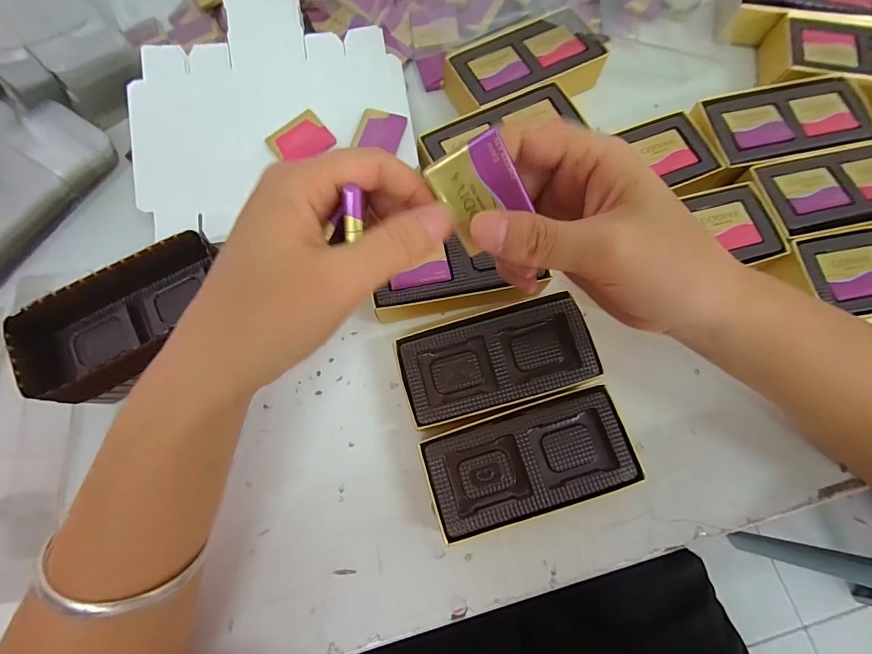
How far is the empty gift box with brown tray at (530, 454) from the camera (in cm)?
22.6
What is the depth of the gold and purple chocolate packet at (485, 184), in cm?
15.4
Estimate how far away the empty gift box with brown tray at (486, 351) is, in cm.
24.0
